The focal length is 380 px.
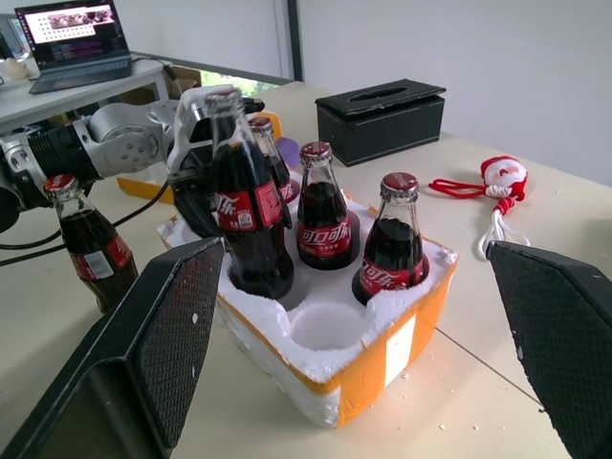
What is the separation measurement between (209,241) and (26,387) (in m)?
0.40

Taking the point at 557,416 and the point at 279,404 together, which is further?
the point at 279,404

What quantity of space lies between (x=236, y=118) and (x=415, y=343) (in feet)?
0.78

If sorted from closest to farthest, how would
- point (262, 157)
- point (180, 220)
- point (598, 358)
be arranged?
point (598, 358)
point (262, 157)
point (180, 220)

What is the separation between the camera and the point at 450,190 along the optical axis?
0.57m

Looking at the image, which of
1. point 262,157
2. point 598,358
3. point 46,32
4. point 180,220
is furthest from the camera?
point 46,32

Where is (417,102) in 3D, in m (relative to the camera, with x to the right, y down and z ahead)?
(0.207, -0.223, 0.675)

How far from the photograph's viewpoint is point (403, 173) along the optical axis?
0.28 m

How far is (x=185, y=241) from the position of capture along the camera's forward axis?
373 mm

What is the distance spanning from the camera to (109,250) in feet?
1.20

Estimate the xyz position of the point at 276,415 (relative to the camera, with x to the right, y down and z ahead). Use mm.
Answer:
(-21, 160, 322)

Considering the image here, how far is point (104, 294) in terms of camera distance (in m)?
0.38

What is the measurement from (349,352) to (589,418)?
19.7 centimetres

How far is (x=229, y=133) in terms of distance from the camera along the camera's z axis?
261mm

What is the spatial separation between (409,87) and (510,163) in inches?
9.87

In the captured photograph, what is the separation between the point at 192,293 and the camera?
7.8 cm

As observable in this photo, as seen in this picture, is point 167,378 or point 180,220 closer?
point 167,378

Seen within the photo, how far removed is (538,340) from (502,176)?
1.766 feet

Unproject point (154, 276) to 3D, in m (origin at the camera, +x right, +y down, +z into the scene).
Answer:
(-0.028, 0.009, 0.071)

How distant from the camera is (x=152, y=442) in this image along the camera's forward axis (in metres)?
0.07

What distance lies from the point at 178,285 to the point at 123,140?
32.4 centimetres

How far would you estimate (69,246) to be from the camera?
352 millimetres

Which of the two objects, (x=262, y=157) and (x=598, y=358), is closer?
(x=598, y=358)
